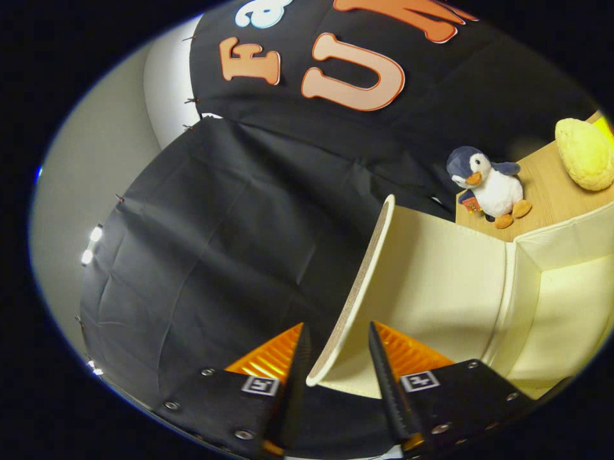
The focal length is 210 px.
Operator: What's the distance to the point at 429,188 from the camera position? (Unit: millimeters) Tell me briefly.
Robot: About 750 millimetres from the camera.
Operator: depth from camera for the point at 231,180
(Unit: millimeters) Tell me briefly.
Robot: 860 millimetres, roughly.
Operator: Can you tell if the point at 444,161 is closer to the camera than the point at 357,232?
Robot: Yes
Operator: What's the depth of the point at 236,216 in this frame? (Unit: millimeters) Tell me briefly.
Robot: 787 millimetres, roughly.
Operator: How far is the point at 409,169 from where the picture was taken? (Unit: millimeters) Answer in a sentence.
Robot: The camera is 734 millimetres from the point at 409,169.
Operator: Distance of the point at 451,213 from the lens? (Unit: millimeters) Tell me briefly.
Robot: Somewhere near 775 millimetres.
